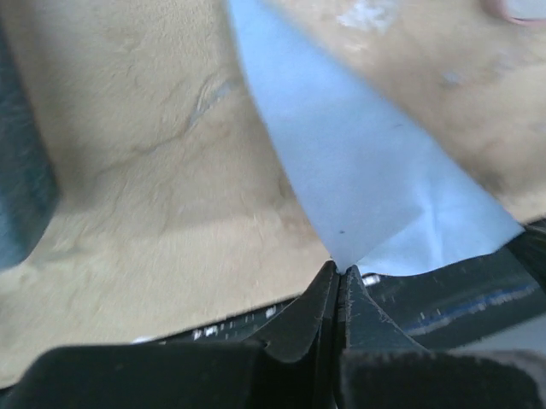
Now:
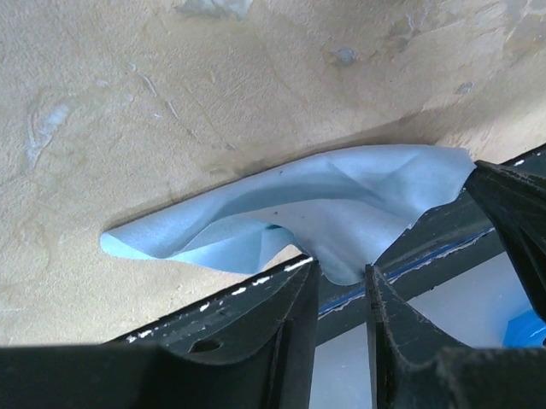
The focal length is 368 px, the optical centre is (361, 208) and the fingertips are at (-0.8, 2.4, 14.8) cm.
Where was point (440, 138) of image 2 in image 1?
[510, 173]
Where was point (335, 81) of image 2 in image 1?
[438, 100]
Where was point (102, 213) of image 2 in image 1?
[221, 190]
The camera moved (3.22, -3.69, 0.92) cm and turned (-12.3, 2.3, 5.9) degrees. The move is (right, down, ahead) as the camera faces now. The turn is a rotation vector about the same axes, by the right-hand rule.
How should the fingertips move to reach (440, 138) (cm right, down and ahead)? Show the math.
Same point in image 1: (510, 173)
Lens distortion: small
Without the rotation = (510, 173) rotated by (12.3, -2.3, -5.9) degrees = (491, 76)
Disparity in y = 76 − 138 = -62 px
Pixels from centre = 76 − 208 = -132 px
Depth = (focal length × move down − pixels from centre × move ahead) ÷ disparity = (368 × (-3.69) − (-132) × 0.92) ÷ (-62) = (-1357.92 − (-121.44)) ÷ (-62) = -1236.48 ÷ (-62) = 19.9 cm
Right of the camera = (x − centre x) × depth ÷ focal length = (440 − 361) × 19.9 ÷ 368 = 4.3 cm
Down from the camera = (y − centre y) × depth ÷ focal length = (138 − 208) × 19.9 ÷ 368 = -3.8 cm
Offset = (right, down, depth) − fingertips = (4.3, -3.8, 19.9) − (-0.8, 2.4, 14.8) = (5.1, -6.2, 5.1) cm
Would closing now pinch that exact spot? no
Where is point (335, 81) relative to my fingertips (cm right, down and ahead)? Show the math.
Same point in image 1: (438, 100)
Lens distortion: small
Without the rotation = (438, 100) rotated by (12.3, -2.3, -5.9) degrees = (412, 1)
Disparity in y = 1 − 81 = -80 px
Pixels from centre = 1 − 208 = -207 px
Depth = (focal length × move down − pixels from centre × move ahead) ÷ disparity = (368 × (-3.69) − (-207) × 0.92) ÷ (-80) = (-1357.92 − (-190.44)) ÷ (-80) = -1167.48 ÷ (-80) = 14.6 cm
Right of the camera = (x − centre x) × depth ÷ focal length = (335 − 361) × 14.6 ÷ 368 = -1.0 cm
Down from the camera = (y − centre y) × depth ÷ focal length = (81 − 208) × 14.6 ÷ 368 = -5.0 cm
Offset = (right, down, depth) − fingertips = (-1.0, -5.0, 14.6) − (-0.8, 2.4, 14.8) = (-0.2, -7.4, -0.2) cm
Would closing now pinch that exact spot? no
